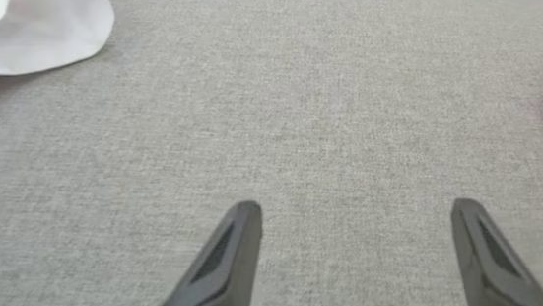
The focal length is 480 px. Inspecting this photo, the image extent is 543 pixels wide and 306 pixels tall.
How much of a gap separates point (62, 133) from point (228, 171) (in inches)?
2.83

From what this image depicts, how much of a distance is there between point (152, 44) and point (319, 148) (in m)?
0.12

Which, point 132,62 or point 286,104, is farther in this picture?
point 132,62

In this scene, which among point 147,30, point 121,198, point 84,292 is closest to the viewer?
point 84,292

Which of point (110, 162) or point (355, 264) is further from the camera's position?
point (110, 162)

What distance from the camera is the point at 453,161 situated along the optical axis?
19.2 centimetres

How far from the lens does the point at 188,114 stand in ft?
0.72

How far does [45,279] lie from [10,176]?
0.05 meters

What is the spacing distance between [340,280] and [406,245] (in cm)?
2.7

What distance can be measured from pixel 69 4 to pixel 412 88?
172mm

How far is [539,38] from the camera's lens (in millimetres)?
286

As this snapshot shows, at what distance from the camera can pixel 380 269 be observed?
0.507 ft

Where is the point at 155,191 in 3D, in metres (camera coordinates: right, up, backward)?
(-0.041, -0.014, -0.184)

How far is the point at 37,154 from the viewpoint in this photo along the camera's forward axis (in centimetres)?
20.1

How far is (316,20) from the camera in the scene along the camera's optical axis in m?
0.30

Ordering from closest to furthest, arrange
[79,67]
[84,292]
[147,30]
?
1. [84,292]
2. [79,67]
3. [147,30]

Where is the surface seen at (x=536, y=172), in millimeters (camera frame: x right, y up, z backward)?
(110, -8, -186)

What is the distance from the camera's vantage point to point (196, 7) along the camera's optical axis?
0.32 meters

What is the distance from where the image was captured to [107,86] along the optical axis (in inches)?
9.40

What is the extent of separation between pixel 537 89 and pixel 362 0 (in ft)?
0.48

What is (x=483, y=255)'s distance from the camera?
0.08 m

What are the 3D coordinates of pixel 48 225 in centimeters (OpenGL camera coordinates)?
(-7.3, -2.5, -17.4)

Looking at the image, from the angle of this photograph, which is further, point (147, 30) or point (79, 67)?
point (147, 30)
